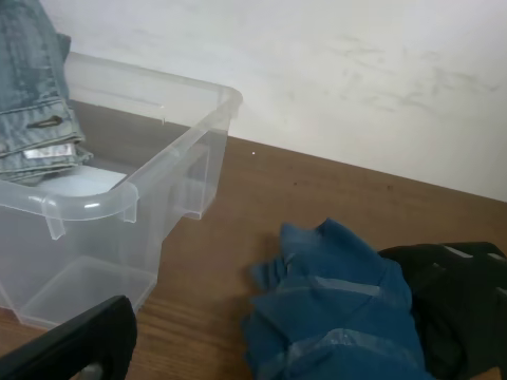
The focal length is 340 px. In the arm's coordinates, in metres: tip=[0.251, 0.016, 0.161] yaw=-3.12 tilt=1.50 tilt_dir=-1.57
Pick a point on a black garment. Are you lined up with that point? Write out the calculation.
Black garment: at (454, 273)
Spot straight below the gripper: below the image
Offset right in the image ~ 0.169 m
Offset up in the image ~ 0.171 m
Image right, in the arm's axes = (cos(yaw), sin(yaw)) = (cos(-3.12), sin(-3.12)) = (-1.000, -0.022)
Image up, in the arm's axes = (-sin(yaw), cos(yaw)) = (0.022, -1.000)
Move = offset right * image right + offset up * image up = 0.169 * (-1.000, -0.022) + 0.171 * (0.022, -1.000) = (-0.165, -0.175) m
New position = tip + move = (0.251, 0.016) + (-0.165, -0.175) = (0.086, -0.159) m
Length of the move = sqrt((-0.165)**2 + (-0.175)**2) = 0.241 m
Lined up (within 0.02 m)? 0.241 >= 0.02, so no
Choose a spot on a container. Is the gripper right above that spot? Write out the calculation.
Container: at (62, 249)
Spot straight below the gripper: below the image
Offset right in the image ~ -0.125 m
Offset up in the image ~ 0.091 m
Image right, in the arm's axes = (cos(yaw), sin(yaw)) = (cos(-3.12), sin(-3.12)) = (-1.000, -0.022)
Image up, in the arm's axes = (-sin(yaw), cos(yaw)) = (0.022, -1.000)
Move = offset right * image right + offset up * image up = -0.125 * (-1.000, -0.022) + 0.091 * (0.022, -1.000) = (0.127, -0.088) m
New position = tip + move = (0.251, 0.016) + (0.127, -0.088) = (0.378, -0.072) m
Length of the move = sqrt(0.127**2 + (-0.088)**2) = 0.155 m
Lined up (within 0.02 m)? 0.155 >= 0.02, so no
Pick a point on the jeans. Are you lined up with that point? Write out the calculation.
Jeans: at (16, 40)
Spot straight below the gripper: below the image
Offset right in the image ~ -0.282 m
Offset up in the image ~ 0.296 m
Image right, in the arm's axes = (cos(yaw), sin(yaw)) = (cos(-3.12), sin(-3.12)) = (-1.000, -0.022)
Image up, in the arm's axes = (-sin(yaw), cos(yaw)) = (0.022, -1.000)
Move = offset right * image right + offset up * image up = -0.282 * (-1.000, -0.022) + 0.296 * (0.022, -1.000) = (0.289, -0.290) m
New position = tip + move = (0.251, 0.016) + (0.289, -0.290) = (0.540, -0.274) m
Length of the move = sqrt(0.289**2 + (-0.290)**2) = 0.409 m
Lined up (within 0.02 m)? 0.409 >= 0.02, so no
